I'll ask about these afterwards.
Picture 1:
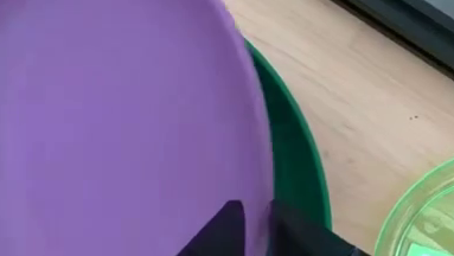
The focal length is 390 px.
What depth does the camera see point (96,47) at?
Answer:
approximately 15.1 centimetres
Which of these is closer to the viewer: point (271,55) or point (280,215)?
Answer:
point (280,215)
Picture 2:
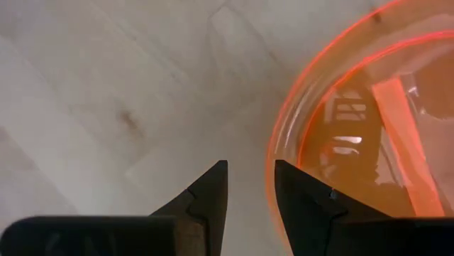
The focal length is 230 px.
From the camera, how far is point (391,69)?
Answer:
approximately 10.0 centimetres
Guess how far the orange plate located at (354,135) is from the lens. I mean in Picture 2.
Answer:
approximately 10.9 centimetres
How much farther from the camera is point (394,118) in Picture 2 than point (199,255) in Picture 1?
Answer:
3.6 centimetres
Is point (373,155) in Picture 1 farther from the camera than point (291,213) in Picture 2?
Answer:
yes
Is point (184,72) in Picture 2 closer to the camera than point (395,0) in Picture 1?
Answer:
yes
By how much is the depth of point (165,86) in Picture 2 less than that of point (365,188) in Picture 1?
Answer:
9.3 centimetres
